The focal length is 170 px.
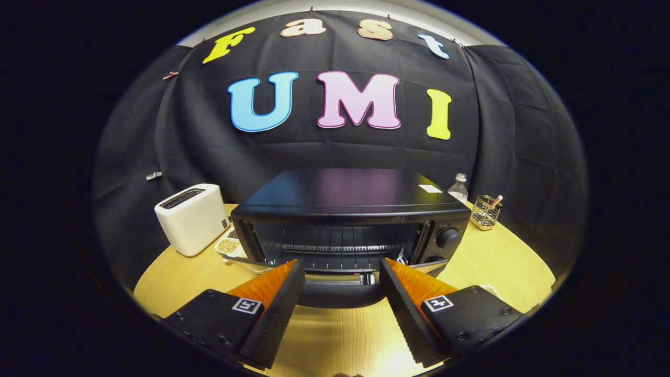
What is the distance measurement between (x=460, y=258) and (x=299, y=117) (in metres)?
0.762

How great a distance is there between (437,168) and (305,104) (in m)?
0.708

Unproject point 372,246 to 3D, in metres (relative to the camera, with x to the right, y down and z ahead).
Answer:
(0.066, 0.119, 0.332)

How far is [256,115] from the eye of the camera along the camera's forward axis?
1.895ft

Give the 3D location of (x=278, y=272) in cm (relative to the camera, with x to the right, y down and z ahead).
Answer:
(-4.9, 7.1, 11.9)

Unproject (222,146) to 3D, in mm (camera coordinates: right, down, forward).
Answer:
(-515, -245, 597)

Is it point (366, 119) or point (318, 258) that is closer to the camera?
point (318, 258)

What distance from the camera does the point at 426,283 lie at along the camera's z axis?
0.091 meters

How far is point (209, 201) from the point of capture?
35.5 centimetres

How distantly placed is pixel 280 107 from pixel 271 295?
0.722m

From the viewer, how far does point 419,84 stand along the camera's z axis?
0.593m

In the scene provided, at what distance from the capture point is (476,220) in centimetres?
43.2

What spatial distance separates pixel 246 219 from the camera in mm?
191

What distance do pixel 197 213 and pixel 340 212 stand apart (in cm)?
37.7

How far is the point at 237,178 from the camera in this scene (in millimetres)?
661

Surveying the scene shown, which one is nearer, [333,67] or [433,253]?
[433,253]

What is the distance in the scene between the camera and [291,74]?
1.734 ft

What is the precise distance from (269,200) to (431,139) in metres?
0.790

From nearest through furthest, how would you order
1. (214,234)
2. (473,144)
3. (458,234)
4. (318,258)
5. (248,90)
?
(458,234) → (318,258) → (214,234) → (248,90) → (473,144)

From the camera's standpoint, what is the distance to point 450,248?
0.682ft

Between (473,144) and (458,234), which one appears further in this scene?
(473,144)

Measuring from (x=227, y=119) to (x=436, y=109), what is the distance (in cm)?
98.1

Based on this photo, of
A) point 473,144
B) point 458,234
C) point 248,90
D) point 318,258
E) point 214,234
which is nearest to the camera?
point 458,234
